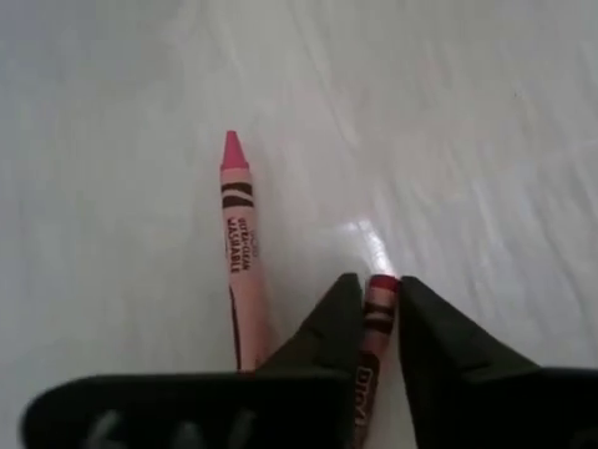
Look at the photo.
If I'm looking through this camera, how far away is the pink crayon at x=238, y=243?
10.0 cm
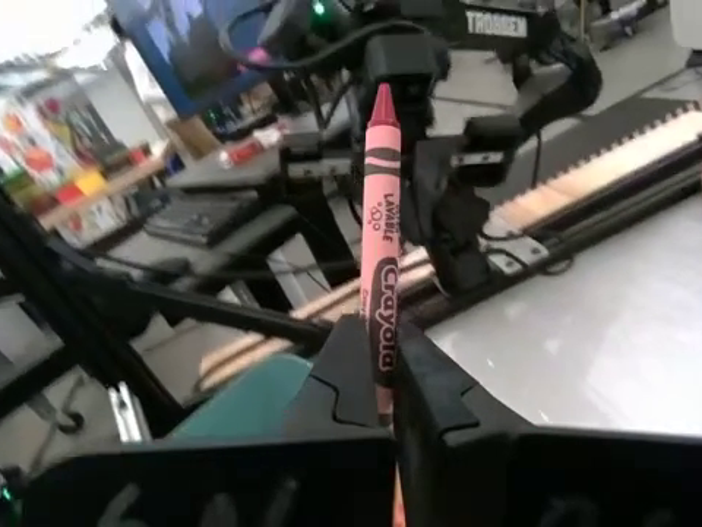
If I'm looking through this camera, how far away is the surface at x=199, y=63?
100.4 cm
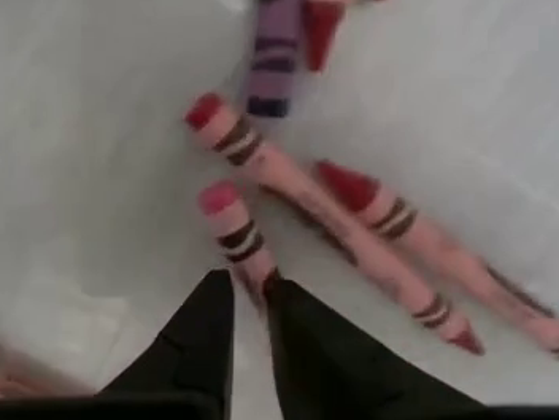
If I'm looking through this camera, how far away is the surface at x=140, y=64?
9.6 cm
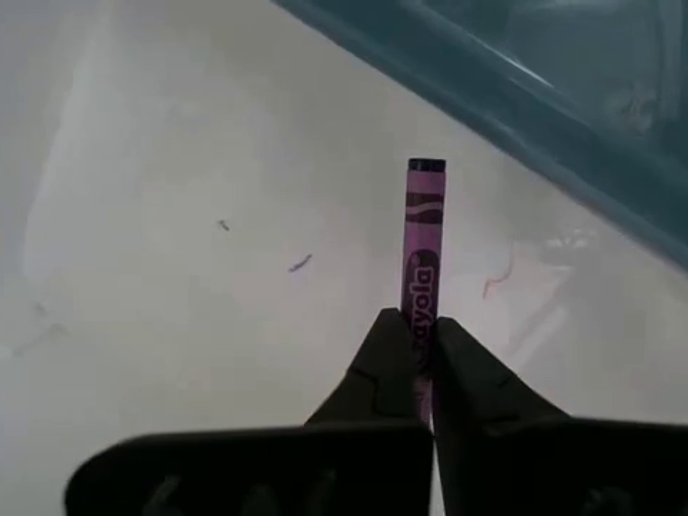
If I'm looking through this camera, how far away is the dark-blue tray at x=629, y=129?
10.7 cm
